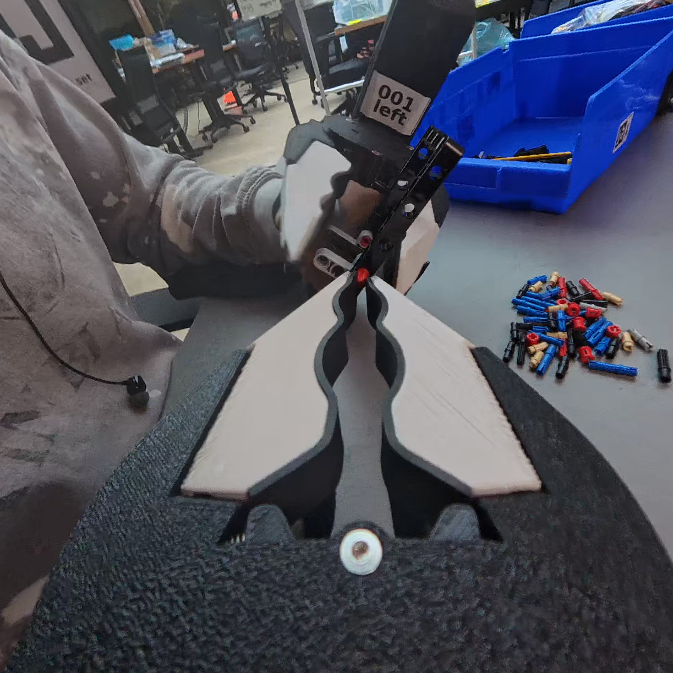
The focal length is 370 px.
Q: What's the distance from my viewpoint to pixel (101,259)?
A: 305 millimeters
Q: What's the distance from my viewpoint to pixel (618,372)?
A: 202 millimeters
Q: What's the distance from my viewpoint to pixel (384,415)?
A: 78 millimeters
Q: What's the distance from my viewpoint to pixel (185,155)?
A: 3936 millimeters
